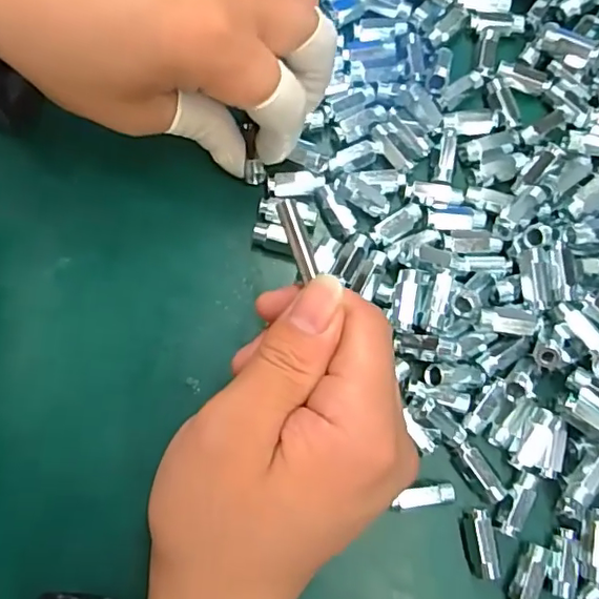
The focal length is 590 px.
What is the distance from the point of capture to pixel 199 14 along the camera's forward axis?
0.207 m

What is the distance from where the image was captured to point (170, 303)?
270 mm

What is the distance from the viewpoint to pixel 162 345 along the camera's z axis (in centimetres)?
26.4

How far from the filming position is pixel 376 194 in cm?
28.1

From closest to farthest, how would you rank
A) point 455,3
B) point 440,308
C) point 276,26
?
1. point 276,26
2. point 440,308
3. point 455,3

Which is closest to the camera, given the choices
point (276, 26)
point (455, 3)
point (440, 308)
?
point (276, 26)

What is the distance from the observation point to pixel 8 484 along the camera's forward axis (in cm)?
24.8

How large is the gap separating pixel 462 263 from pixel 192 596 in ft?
0.595

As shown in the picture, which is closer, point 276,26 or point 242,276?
point 276,26

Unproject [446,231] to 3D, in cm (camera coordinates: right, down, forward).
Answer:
(6.8, -3.1, 27.8)

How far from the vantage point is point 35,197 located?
11.00 inches

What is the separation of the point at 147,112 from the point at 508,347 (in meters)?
0.183

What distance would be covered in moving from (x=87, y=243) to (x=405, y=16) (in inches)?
7.82

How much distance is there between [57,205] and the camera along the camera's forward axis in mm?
279

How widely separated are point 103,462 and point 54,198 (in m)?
0.126

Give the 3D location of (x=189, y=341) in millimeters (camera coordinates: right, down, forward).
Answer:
(-50, 19, 266)

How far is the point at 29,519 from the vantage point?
242 mm

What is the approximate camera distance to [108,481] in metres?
0.246

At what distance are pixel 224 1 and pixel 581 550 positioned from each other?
0.828 ft

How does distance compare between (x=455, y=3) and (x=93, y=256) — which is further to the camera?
(x=455, y=3)

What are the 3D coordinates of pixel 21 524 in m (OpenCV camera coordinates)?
(-0.117, 0.095, 0.241)

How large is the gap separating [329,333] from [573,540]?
0.469ft

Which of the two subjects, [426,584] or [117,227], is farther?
[117,227]
